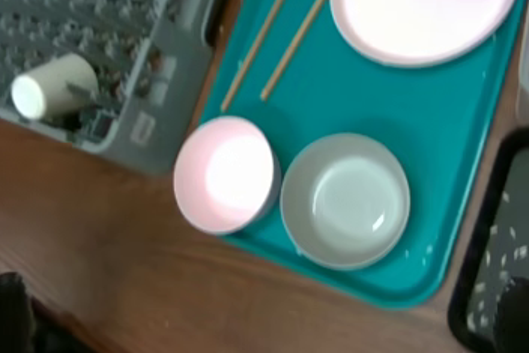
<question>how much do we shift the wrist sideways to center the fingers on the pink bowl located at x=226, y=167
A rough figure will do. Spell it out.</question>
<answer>Left: four centimetres</answer>
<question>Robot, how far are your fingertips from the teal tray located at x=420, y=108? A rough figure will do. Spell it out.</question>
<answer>Forty-two centimetres</answer>
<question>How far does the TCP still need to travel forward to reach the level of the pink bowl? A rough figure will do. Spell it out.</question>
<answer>Thirty-nine centimetres</answer>
